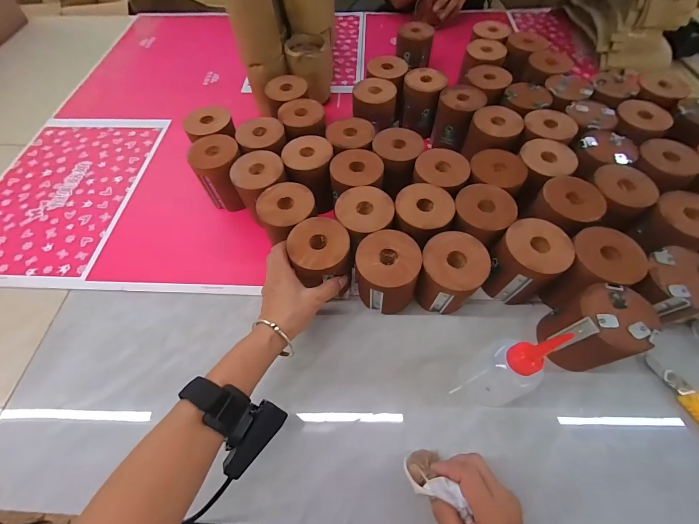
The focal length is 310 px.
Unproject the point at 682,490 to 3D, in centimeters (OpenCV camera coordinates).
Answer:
(36.5, 25.1, 33.6)

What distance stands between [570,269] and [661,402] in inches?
7.97

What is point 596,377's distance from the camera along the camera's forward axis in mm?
391

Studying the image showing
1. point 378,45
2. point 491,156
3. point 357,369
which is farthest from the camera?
point 378,45

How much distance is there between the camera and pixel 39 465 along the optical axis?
35.3cm

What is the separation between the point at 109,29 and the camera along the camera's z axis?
1.244 m

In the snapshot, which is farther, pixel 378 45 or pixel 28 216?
pixel 378 45

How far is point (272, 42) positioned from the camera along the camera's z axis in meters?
0.584

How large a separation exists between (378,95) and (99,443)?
64.6 centimetres

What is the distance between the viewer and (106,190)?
1.934 ft

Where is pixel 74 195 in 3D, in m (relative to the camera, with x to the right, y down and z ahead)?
(-0.522, -0.127, 0.583)

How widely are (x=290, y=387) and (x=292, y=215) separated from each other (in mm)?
221

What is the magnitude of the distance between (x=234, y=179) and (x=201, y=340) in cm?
23.6

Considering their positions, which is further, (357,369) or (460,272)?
(357,369)

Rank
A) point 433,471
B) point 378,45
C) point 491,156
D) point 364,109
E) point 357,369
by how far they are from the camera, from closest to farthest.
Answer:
point 433,471
point 357,369
point 491,156
point 364,109
point 378,45

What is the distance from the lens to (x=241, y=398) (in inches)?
11.26

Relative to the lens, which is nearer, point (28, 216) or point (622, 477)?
point (622, 477)

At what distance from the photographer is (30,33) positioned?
1.025 m

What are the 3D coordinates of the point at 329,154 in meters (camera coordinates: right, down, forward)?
(-0.030, -0.165, 0.469)

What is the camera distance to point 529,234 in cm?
38.2

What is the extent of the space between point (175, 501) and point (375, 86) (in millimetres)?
614

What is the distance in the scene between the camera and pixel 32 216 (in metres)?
0.557

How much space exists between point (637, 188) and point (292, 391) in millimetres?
535
